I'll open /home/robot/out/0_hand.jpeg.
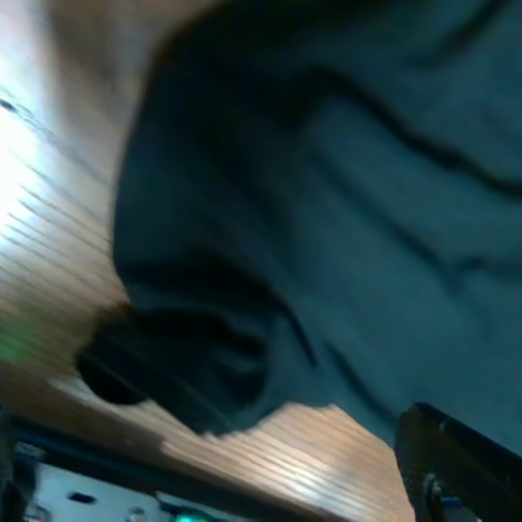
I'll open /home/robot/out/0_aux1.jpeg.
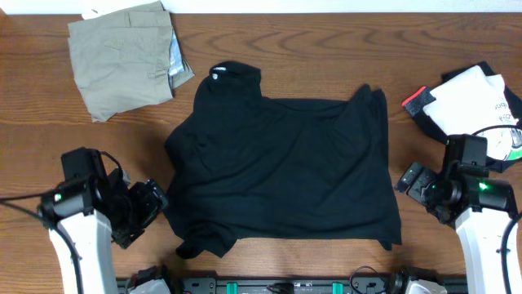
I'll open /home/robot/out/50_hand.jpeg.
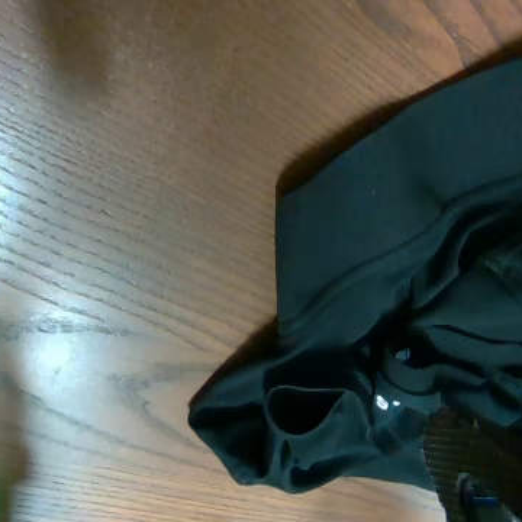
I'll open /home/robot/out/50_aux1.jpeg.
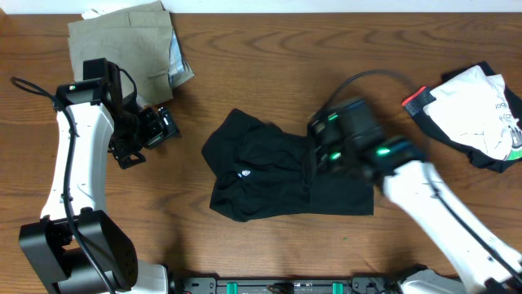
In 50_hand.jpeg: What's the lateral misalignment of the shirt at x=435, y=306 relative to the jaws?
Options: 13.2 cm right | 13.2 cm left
13.2 cm right
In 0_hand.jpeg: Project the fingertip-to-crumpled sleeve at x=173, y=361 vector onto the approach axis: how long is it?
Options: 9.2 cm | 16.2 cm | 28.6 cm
9.2 cm
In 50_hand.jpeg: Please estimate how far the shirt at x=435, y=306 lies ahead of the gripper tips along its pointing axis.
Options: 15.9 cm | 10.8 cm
15.9 cm
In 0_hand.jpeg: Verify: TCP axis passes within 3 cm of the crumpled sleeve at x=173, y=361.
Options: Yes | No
No
